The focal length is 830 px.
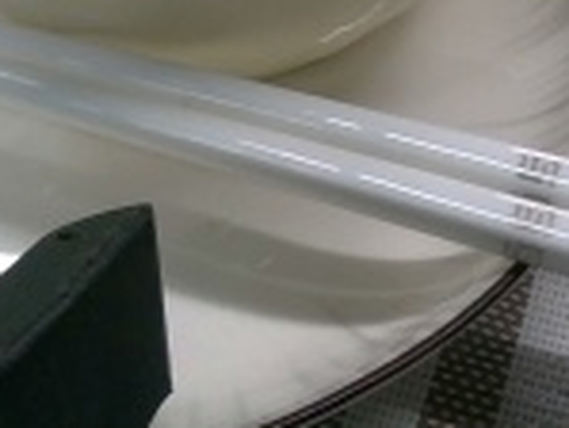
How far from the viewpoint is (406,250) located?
13.5 cm

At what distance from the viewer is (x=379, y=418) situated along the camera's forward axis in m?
0.129

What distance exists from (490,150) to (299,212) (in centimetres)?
4.4

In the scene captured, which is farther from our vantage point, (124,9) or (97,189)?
(97,189)

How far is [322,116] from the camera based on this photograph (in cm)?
11.7

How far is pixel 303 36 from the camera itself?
13.2 centimetres

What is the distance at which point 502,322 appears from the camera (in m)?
0.136

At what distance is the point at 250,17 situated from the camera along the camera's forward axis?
0.123 metres

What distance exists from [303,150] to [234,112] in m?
0.012

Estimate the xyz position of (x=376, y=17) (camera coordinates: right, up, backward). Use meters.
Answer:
(0.015, 0.032, -0.135)

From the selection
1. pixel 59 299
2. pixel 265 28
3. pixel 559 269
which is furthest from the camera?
pixel 265 28

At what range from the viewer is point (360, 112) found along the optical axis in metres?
0.116

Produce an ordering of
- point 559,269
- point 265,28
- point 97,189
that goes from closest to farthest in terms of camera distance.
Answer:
point 559,269, point 265,28, point 97,189

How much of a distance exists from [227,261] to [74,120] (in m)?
0.033

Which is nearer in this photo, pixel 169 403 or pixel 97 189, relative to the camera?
pixel 169 403

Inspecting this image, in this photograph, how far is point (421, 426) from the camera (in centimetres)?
12.8

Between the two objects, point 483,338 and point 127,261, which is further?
point 483,338

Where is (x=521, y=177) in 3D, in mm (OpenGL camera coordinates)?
(31, 5, -106)

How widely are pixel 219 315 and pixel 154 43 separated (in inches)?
1.68

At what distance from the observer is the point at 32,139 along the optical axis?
0.161 meters

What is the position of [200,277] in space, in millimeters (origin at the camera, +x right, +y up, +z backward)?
(-13, -10, -139)

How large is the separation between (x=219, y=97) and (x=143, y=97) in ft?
0.039
